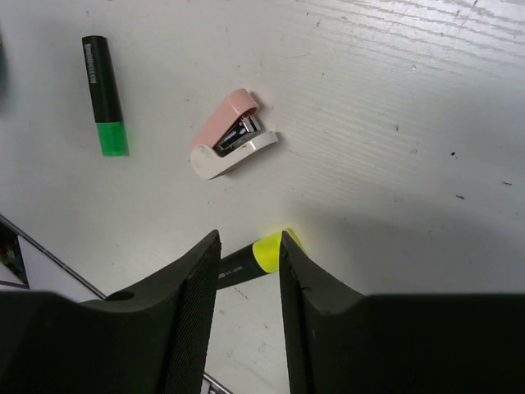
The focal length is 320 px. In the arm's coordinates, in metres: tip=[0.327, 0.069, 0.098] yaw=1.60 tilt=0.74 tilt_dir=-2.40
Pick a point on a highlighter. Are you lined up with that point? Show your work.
Highlighter: at (256, 260)
Spot straight below the gripper: (319, 188)
Gap right in the image ≈ -0.042 m
Gap up in the image ≈ -0.062 m
Image right, in the arm's axes = (cos(yaw), sin(yaw)) = (cos(1.60), sin(1.60)) = (-0.029, 1.000)
Image up, in the arm's axes = (-sin(yaw), cos(yaw)) = (-1.000, -0.029)
Move = gap right × image right + gap up × image up = -0.042 × (-0.029, 1.000) + (-0.062) × (-1.000, -0.029) = (0.063, -0.040) m
Target = tip + move = (0.327, 0.069) + (0.063, -0.040) = (0.390, 0.029) m
Distance to move = √(0.063² + (-0.040)²) = 0.075 m
Lined up (within 0.02 m)? 0.075 ≥ 0.02, so no
